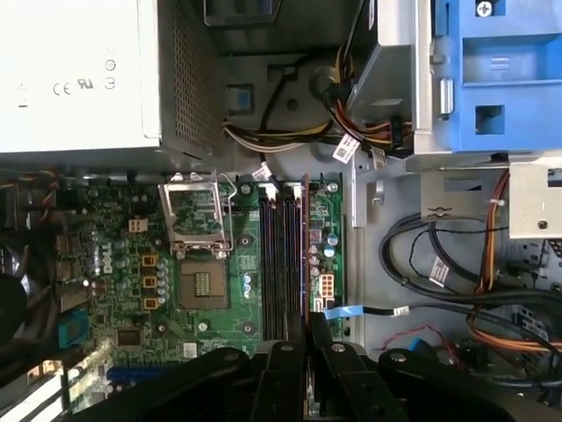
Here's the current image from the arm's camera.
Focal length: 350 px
### Say the depth of the spot at (468, 126). (Unit: cm) No need to be exact.
About 13 cm.

### Can you tell how far the spot at (261, 148) is from the camera? (Unit: cm) No need to be exact.
About 28 cm.

### Please tell me the depth of the green motherboard at pixel (157, 299) as seen from the camera. (Unit: cm) No need to be exact.
About 29 cm.

### Which one's nearer, the spot at (365, 320) or the spot at (118, 114)?
The spot at (118, 114).

